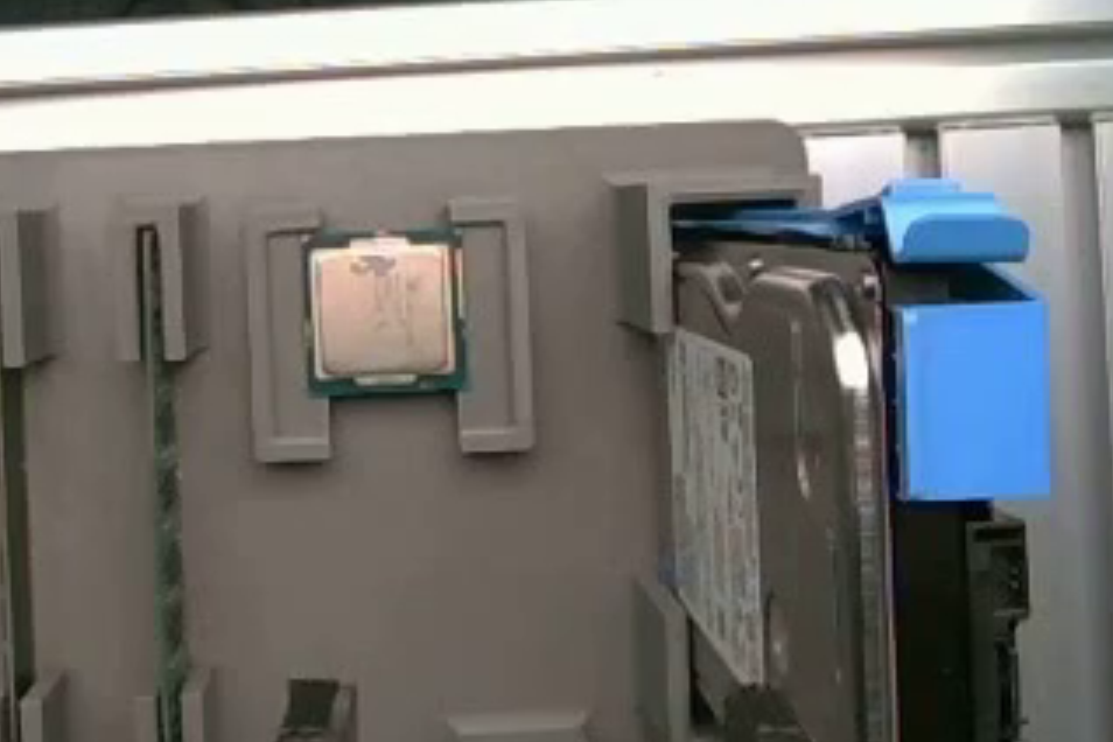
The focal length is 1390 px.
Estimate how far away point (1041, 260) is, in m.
0.344
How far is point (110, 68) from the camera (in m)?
0.339
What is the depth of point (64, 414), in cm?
33.1
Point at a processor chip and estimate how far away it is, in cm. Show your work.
Location: (383, 288)
Opposite edges: (386, 236), (386, 390)
Size in pixels = 390 - 236 = 154 px
Real size ≈ 3.6 cm
Depth = focal length × real size / size in pixels = 1390 × 3.6 / 154 = 32.5 cm
